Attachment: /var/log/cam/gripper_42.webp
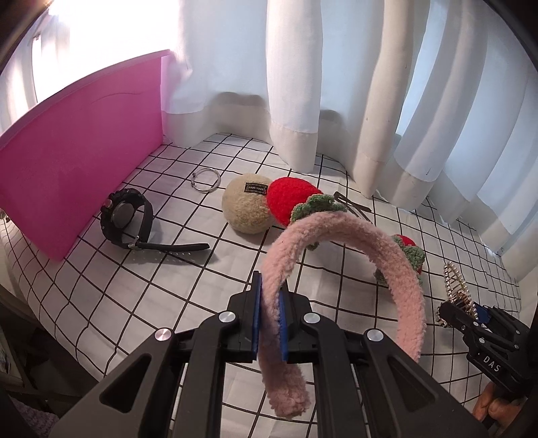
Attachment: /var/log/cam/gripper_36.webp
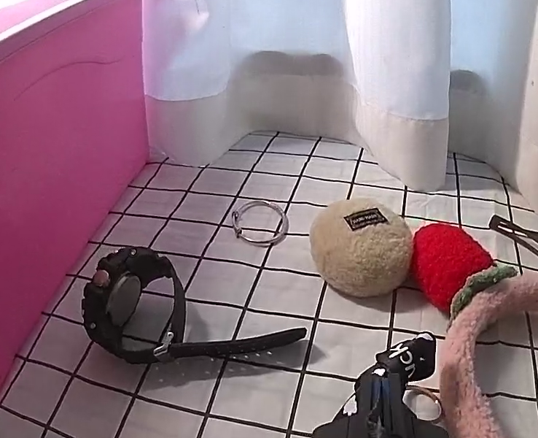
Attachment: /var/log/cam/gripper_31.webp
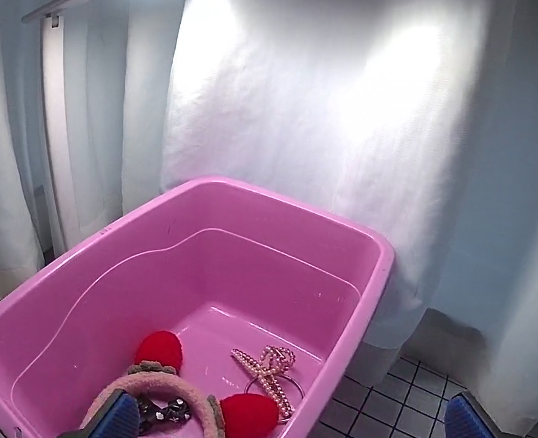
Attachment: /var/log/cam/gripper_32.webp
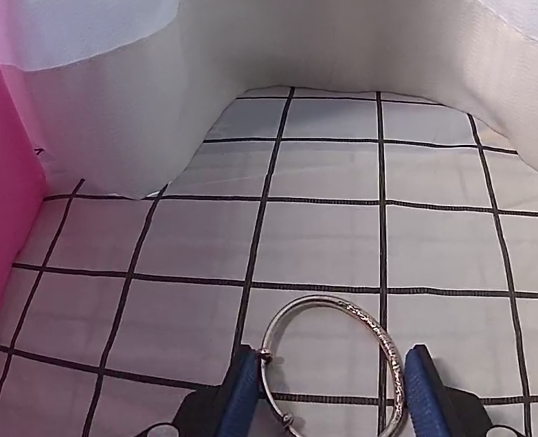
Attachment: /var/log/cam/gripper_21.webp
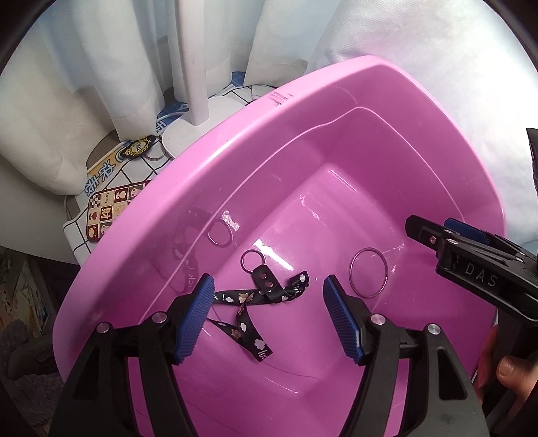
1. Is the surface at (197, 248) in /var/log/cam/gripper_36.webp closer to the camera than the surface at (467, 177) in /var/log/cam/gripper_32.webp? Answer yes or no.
no
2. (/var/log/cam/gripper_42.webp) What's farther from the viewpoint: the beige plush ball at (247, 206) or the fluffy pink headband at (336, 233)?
beige plush ball
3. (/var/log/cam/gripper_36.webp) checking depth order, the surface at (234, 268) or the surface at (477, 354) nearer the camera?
surface at (477, 354)
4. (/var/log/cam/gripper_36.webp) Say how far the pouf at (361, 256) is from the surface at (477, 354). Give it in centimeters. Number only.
9.2
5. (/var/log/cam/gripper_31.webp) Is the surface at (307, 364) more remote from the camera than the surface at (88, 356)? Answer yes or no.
yes
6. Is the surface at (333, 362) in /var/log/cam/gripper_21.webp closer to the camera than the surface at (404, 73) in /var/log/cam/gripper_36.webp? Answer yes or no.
yes
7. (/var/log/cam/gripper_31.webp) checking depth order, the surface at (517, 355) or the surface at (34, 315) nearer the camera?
surface at (34, 315)
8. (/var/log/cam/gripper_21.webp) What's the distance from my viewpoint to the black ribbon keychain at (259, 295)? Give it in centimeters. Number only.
22.3
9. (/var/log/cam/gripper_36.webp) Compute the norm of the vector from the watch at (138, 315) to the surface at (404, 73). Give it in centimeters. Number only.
25.7
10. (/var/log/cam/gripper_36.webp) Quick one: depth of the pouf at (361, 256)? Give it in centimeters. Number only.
26.4
